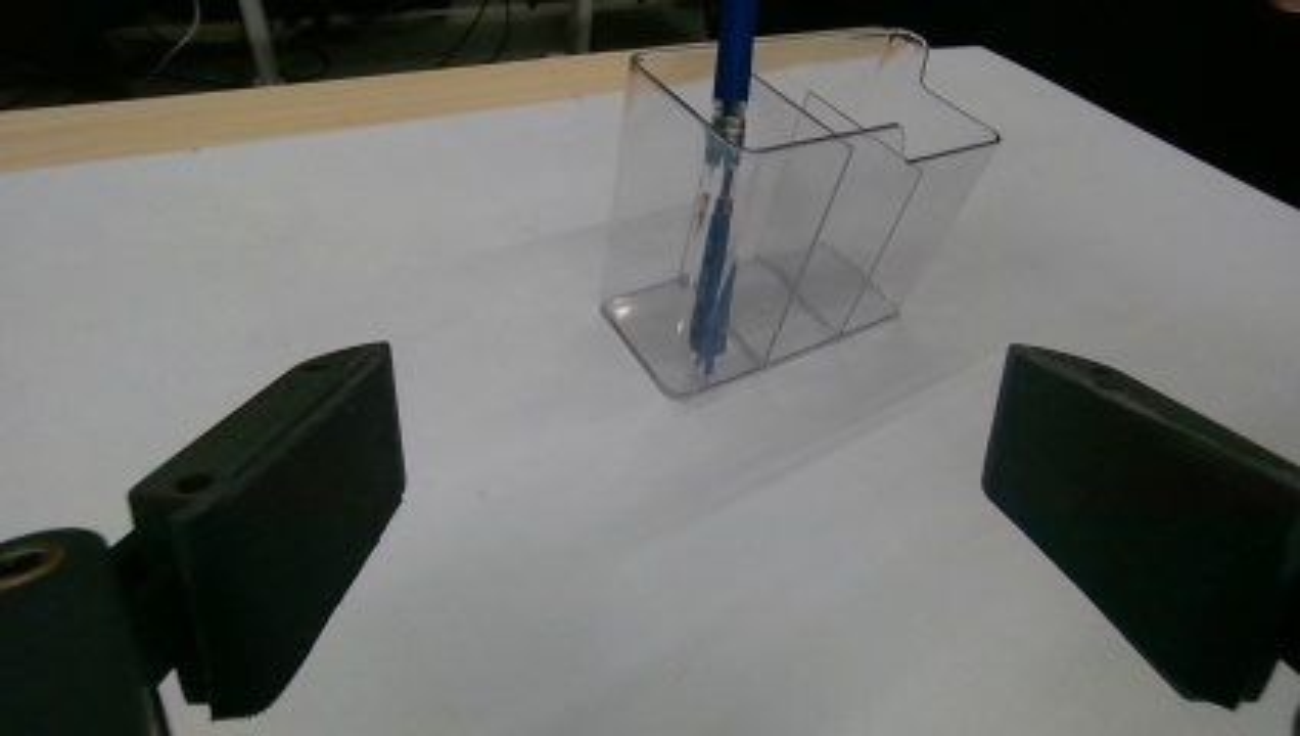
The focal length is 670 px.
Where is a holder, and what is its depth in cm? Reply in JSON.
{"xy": [777, 231], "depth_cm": 20.1}
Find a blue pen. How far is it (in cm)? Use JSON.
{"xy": [709, 314], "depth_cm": 21.9}
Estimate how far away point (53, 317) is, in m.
0.228
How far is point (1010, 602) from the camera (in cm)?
20.7
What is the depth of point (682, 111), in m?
0.183
